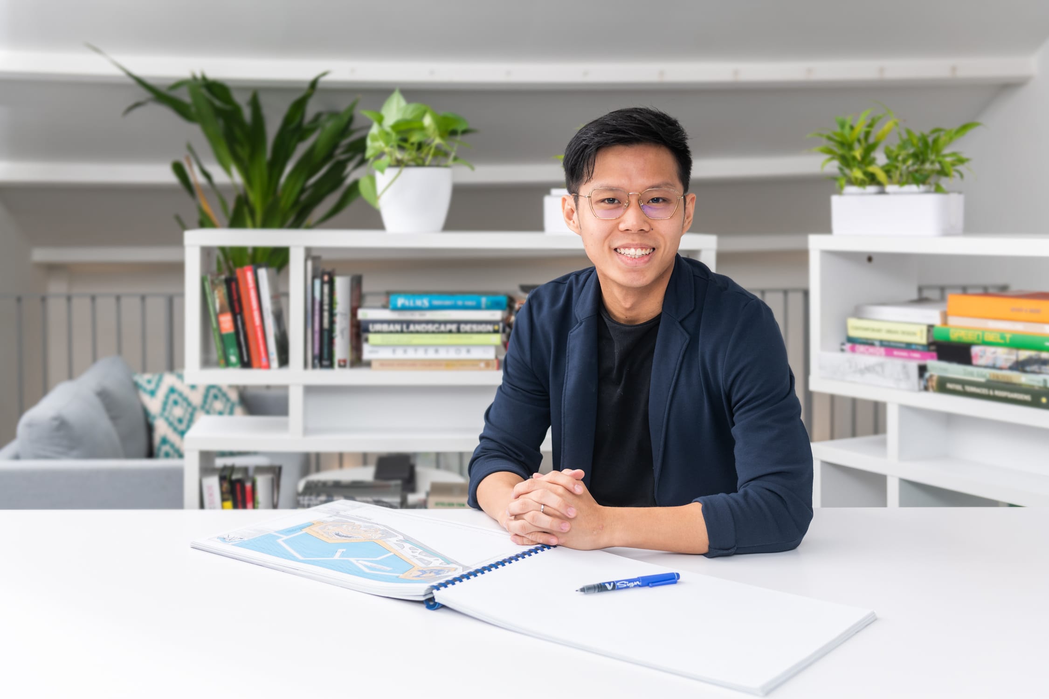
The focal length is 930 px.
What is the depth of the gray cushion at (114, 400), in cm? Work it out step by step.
Edge pixels: (94, 363), (149, 455)
True size across the view ≈ 37.0 cm
Size in the image = √((149 - 94)² + (455 - 363)²) = 107 px
Depth = focal length × true size / size in the image = 930 × 37.0 / 107 = 321.6 cm
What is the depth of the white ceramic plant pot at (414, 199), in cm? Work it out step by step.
Edge pixels: (376, 187), (452, 187)
True size across the view ≈ 19.0 cm
Size in the image = 452 - 376 = 76 px
Depth = focal length × true size / size in the image = 930 × 19.0 / 76 = 232.5 cm
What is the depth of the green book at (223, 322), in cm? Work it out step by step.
Edge pixels: (218, 277), (233, 367)
True size across the view ≈ 23.1 cm
Size in the image = √((233 - 218)² + (367 - 277)²) = 91 px
Depth = focal length × true size / size in the image = 930 × 23.1 / 91 = 236.1 cm
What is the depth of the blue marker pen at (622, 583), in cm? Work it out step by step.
Edge pixels: (576, 591), (679, 576)
True size across the view ≈ 10.9 cm
Size in the image = √((679 - 576)² + (591 - 576)²) = 104 px
Depth = focal length × true size / size in the image = 930 × 10.9 / 104 = 97.5 cm
